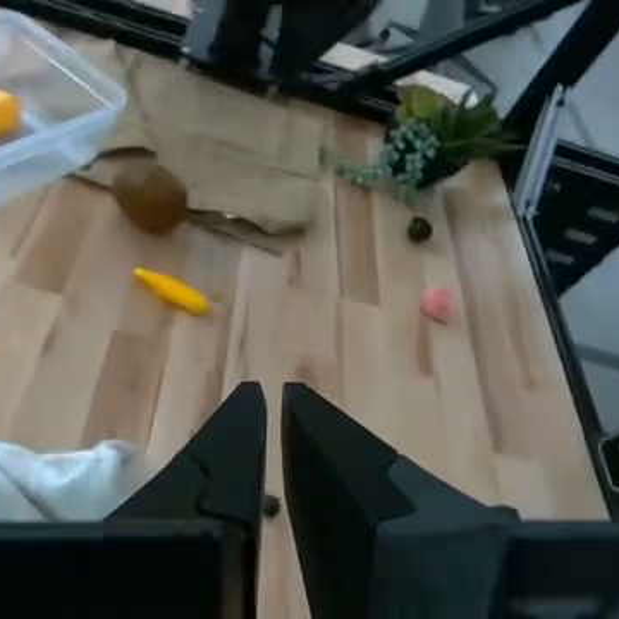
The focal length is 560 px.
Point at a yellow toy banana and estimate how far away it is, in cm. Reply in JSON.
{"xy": [171, 289], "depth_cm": 43.7}
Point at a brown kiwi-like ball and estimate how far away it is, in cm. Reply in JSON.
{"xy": [148, 189], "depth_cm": 45.9}
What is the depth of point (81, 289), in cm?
42.9
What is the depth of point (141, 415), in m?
0.381
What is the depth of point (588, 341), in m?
1.993
